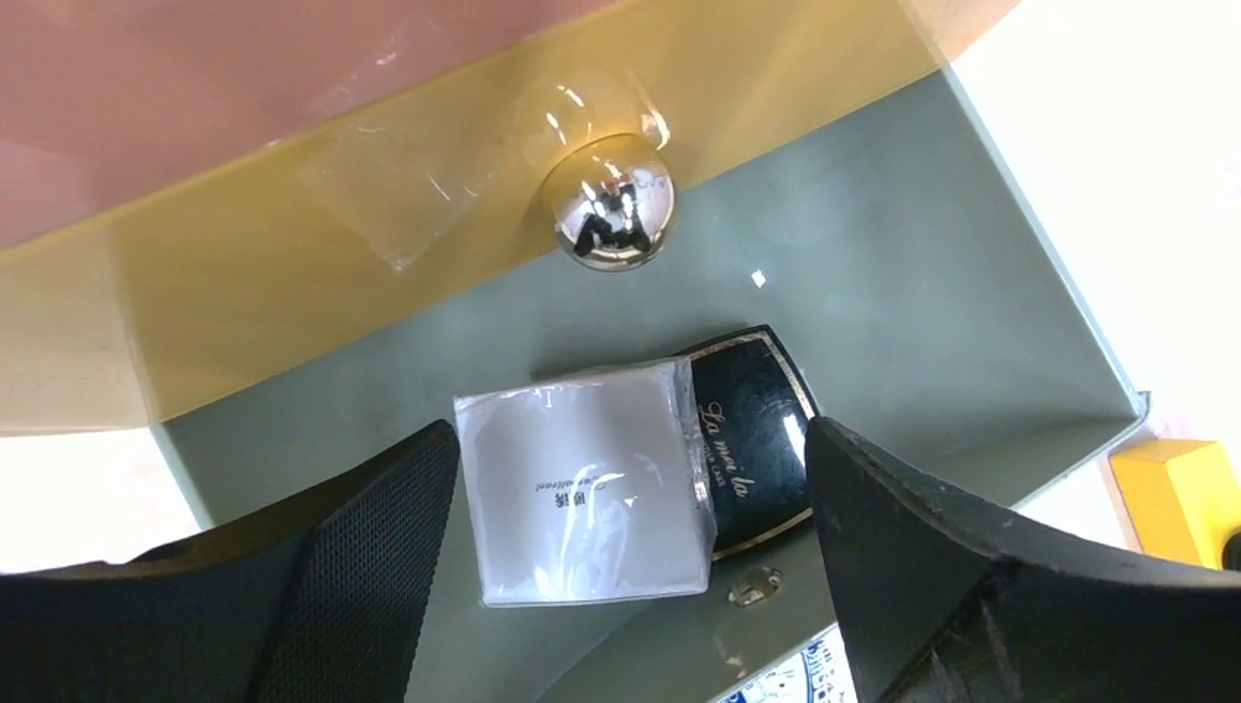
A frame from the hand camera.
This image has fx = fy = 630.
the knob @ [609, 194] real width - 0.020 m
the knob @ [609, 194] depth estimate - 0.100 m
the yellow block @ [1174, 472] depth (from camera) - 0.230 m
